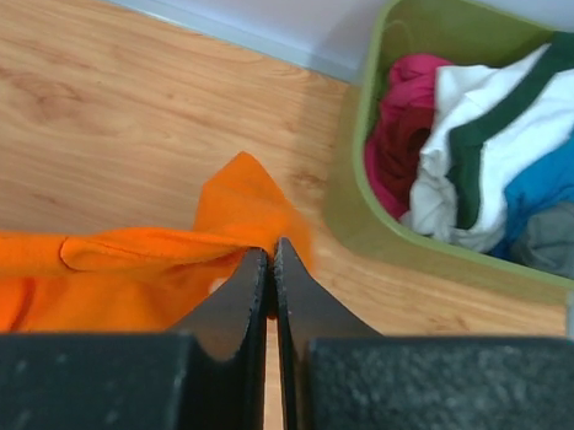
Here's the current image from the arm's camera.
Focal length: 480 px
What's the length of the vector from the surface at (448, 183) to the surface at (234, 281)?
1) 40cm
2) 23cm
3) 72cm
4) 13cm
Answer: 1)
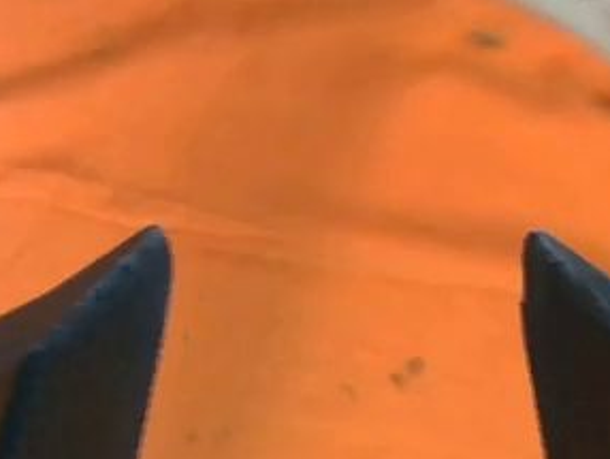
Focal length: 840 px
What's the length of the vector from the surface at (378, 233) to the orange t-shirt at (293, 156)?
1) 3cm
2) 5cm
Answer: 2)
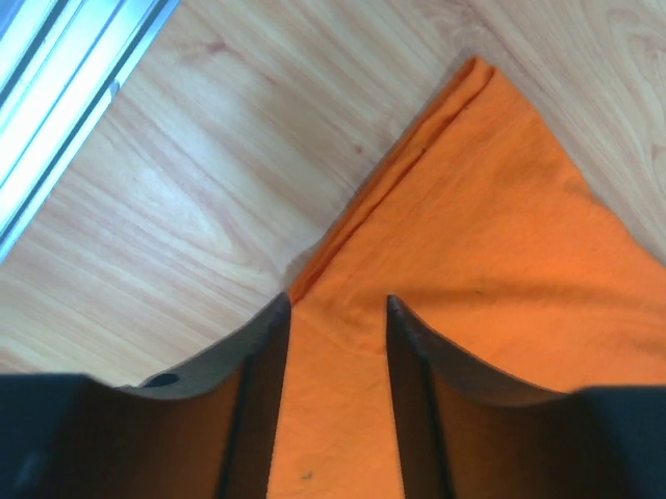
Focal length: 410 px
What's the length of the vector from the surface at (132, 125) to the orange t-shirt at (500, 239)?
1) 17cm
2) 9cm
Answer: 1)
